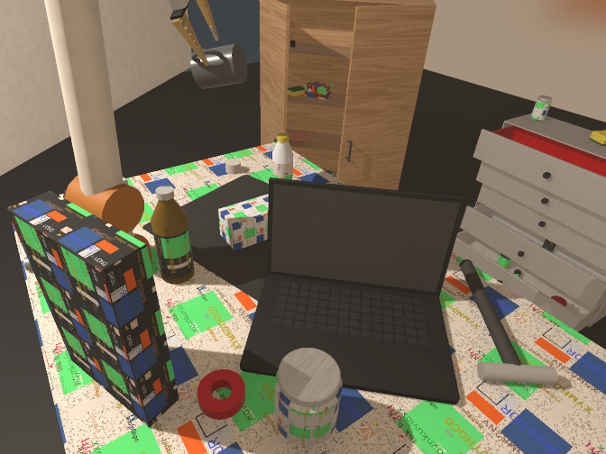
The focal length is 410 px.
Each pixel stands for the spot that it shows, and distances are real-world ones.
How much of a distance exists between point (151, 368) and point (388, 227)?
44.1 cm

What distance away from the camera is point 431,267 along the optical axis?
0.756 meters

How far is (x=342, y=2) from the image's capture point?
6.666 feet

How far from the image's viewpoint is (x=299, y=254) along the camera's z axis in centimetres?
77.6

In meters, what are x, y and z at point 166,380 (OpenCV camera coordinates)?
(-0.185, 0.208, 0.549)

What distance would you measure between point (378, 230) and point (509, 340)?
0.277 metres

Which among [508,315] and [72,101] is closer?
[72,101]

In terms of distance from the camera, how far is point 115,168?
703mm

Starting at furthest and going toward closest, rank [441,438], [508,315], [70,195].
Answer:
[508,315]
[70,195]
[441,438]

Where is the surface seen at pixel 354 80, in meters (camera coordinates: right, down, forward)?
(0.224, -0.633, 1.791)

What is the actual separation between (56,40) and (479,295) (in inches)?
32.02

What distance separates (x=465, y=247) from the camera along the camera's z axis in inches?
85.77

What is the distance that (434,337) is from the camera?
0.701 metres

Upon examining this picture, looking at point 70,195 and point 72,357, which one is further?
point 70,195

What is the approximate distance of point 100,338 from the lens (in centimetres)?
49.4

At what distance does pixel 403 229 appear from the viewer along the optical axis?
0.725 metres

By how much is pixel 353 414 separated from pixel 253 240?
0.427 metres
